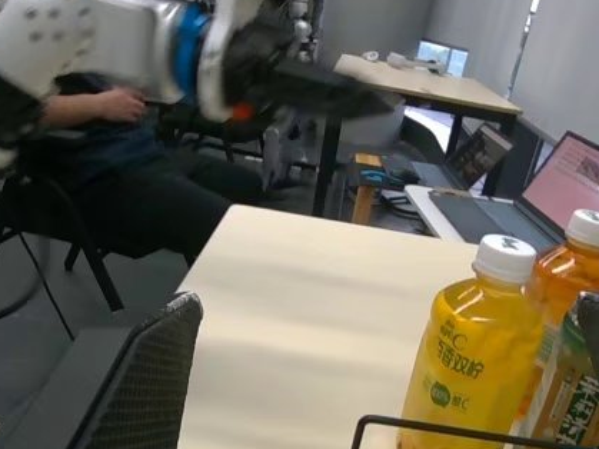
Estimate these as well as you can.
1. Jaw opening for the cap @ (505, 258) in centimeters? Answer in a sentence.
The cap @ (505, 258) has a width of 2.9 cm.
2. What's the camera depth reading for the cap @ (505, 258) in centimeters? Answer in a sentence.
The camera is separated from the cap @ (505, 258) by 29.7 cm.
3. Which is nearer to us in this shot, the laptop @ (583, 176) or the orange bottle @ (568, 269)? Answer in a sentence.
Between the laptop @ (583, 176) and the orange bottle @ (568, 269), the one more in the foreground is the orange bottle.
